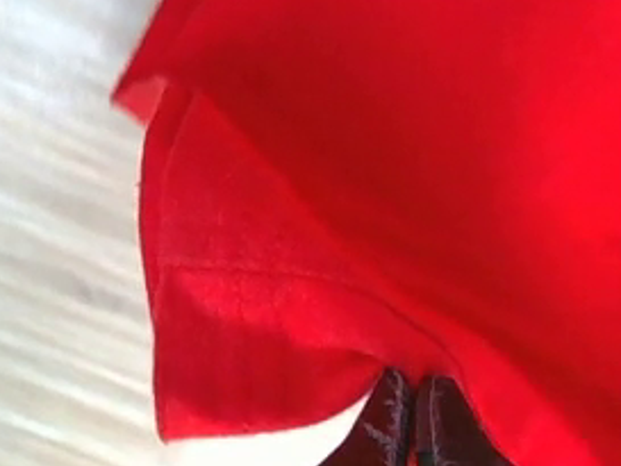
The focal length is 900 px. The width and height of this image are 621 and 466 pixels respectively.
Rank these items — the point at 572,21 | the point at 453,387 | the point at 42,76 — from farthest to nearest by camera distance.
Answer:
the point at 42,76
the point at 572,21
the point at 453,387

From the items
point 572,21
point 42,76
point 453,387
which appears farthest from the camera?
point 42,76

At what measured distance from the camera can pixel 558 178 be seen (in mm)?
226

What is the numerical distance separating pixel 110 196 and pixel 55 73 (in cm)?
3.3

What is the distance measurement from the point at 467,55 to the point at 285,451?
0.427ft

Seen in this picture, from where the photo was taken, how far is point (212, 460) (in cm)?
27.5

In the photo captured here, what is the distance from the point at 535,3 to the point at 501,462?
0.141 metres

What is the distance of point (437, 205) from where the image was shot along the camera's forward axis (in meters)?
0.233

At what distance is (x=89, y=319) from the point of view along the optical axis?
0.845 ft

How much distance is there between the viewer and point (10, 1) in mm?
223

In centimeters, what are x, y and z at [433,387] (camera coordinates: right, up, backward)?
(1.8, -2.3, -13.2)

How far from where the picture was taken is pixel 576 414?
0.248 meters

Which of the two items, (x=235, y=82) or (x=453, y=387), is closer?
(x=453, y=387)

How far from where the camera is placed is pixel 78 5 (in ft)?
0.726

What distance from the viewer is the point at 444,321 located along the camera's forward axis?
0.792 feet

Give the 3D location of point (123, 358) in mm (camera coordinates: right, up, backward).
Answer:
(-52, -36, -262)

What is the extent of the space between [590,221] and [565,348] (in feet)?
0.130

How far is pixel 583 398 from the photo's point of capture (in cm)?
24.9

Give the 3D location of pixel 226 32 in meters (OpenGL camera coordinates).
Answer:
(-0.019, 0.047, -0.219)

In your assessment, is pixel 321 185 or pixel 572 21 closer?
pixel 572 21

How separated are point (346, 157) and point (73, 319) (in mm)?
91

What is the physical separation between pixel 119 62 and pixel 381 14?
0.211 feet

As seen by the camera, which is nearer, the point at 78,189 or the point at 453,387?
the point at 453,387
